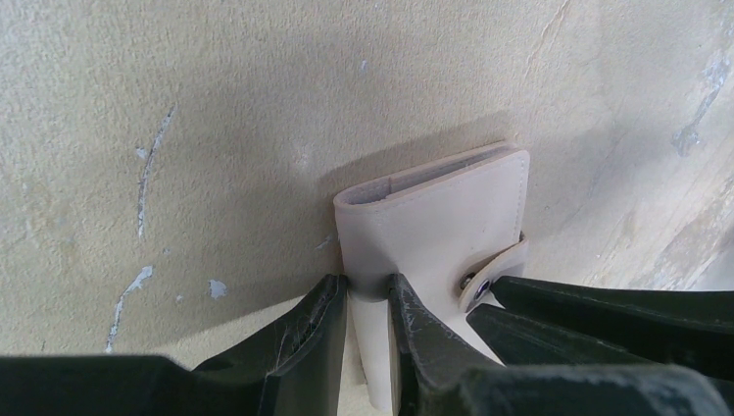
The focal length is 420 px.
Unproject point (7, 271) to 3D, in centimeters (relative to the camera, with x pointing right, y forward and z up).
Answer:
(-8.5, 10.3, -1.5)

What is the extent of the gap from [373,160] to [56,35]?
0.281 ft

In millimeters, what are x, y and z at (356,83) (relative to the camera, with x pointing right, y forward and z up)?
(-3, 125, 37)

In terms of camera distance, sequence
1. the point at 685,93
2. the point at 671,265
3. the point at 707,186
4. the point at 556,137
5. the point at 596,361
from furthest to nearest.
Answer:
the point at 671,265 > the point at 707,186 > the point at 685,93 > the point at 556,137 > the point at 596,361

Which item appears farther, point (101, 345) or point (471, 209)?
point (471, 209)

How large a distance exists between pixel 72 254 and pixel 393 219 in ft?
0.28

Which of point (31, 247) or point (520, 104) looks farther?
point (520, 104)

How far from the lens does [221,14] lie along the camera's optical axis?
0.331 ft

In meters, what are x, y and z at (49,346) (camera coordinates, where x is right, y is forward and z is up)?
(-0.085, 0.116, -0.037)

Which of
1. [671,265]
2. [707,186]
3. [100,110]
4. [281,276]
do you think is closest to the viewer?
[100,110]

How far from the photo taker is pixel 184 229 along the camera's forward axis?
4.71 inches

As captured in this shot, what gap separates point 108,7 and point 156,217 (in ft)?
0.17

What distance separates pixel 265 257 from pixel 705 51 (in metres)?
0.24

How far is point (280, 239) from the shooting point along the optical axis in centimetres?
13.6

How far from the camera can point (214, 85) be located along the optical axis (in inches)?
4.21

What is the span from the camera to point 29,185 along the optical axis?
0.10 m

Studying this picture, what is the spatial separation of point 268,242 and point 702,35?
232mm

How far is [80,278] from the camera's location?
0.11m

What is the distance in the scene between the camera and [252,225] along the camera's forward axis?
0.423ft

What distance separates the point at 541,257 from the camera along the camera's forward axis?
0.22 meters

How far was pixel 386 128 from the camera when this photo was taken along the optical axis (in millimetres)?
137

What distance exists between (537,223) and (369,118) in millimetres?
115

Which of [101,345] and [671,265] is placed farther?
[671,265]
